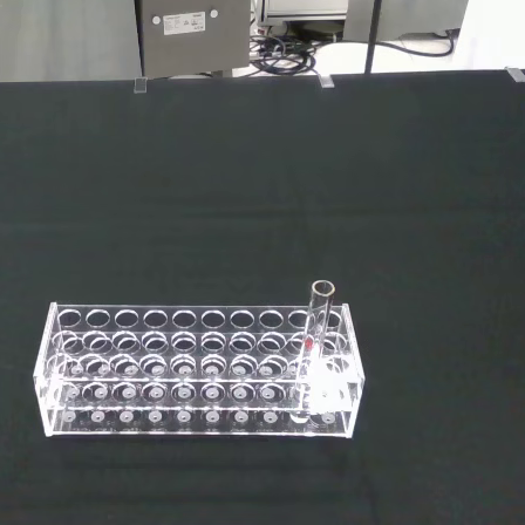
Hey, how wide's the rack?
10.4 centimetres, roughly.

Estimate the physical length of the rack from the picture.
around 24.9 centimetres

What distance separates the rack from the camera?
Depth: 56.9 centimetres.

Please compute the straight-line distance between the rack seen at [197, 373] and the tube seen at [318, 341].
It's about 10.1 centimetres.

